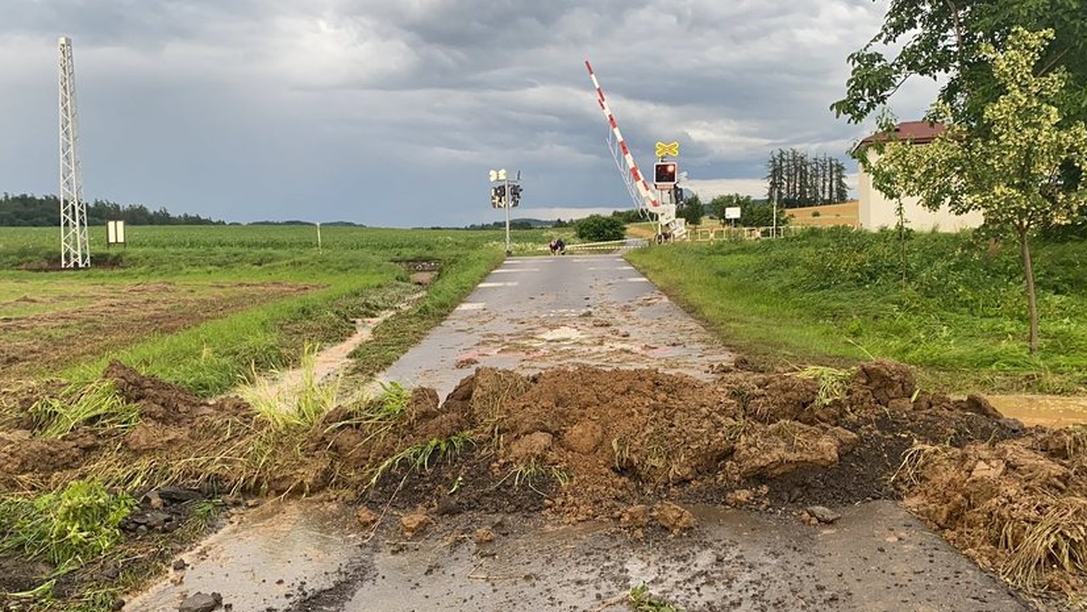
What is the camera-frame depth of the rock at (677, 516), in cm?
546.1
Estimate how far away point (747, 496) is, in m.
5.867
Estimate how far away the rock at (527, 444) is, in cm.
637.9
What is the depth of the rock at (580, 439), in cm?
644.5
